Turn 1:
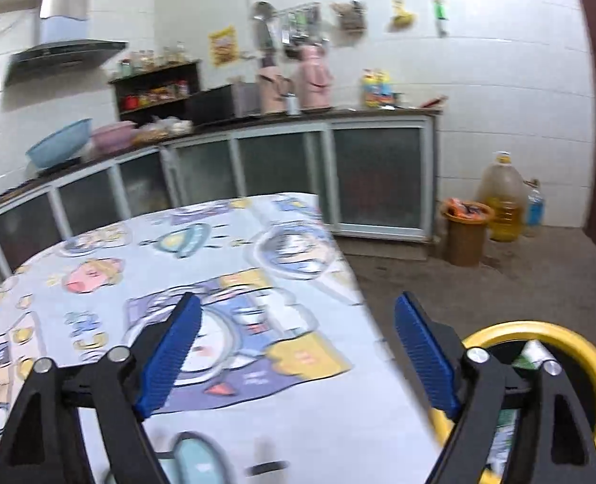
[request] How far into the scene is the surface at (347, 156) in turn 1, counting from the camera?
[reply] ~4.4 ft
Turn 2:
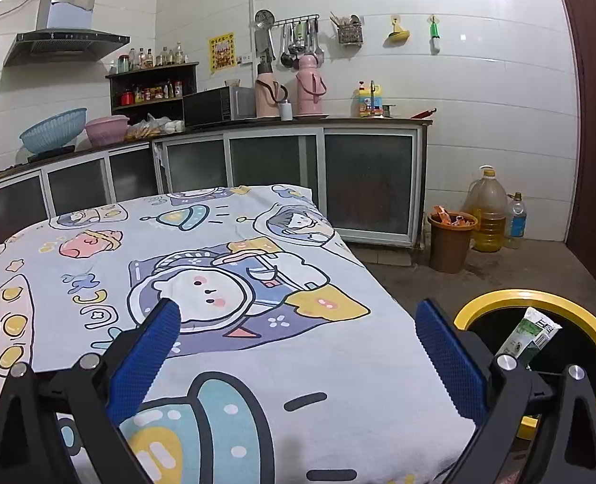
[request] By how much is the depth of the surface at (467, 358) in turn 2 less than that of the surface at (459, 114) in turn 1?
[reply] 4.5 ft
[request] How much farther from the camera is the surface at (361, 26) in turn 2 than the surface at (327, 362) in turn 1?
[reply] 3.9 ft
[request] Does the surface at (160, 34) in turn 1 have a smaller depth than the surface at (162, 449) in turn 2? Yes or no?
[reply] no
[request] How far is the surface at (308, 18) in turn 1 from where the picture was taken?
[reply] ~5.0 ft
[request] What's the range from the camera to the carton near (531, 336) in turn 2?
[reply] ~1.0 ft
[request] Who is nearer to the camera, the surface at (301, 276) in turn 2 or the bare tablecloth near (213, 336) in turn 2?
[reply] the bare tablecloth near (213, 336) in turn 2
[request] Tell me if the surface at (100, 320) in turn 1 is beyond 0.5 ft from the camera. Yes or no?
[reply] yes
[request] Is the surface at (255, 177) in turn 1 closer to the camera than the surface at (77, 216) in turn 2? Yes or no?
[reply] no
